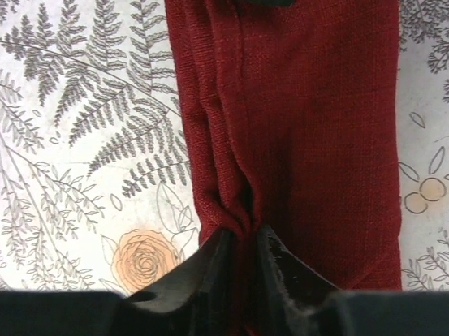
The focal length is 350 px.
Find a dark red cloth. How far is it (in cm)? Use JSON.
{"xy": [287, 69], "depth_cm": 13.3}
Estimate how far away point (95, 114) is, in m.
0.17
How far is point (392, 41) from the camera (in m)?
0.12
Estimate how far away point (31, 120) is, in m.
0.18
